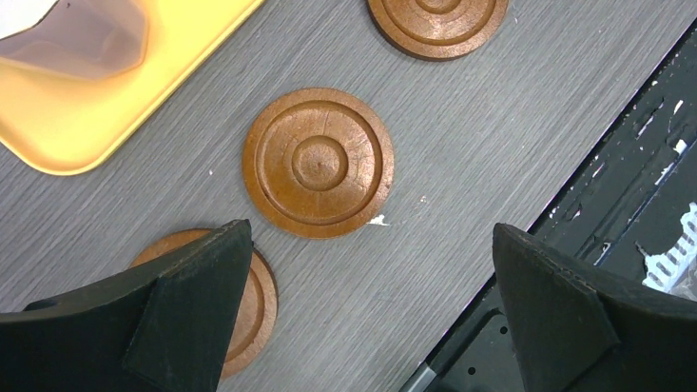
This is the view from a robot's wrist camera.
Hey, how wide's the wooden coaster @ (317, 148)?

roughly 4.3 inches

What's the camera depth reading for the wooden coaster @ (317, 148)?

roughly 11.9 inches

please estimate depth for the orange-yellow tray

roughly 11.1 inches

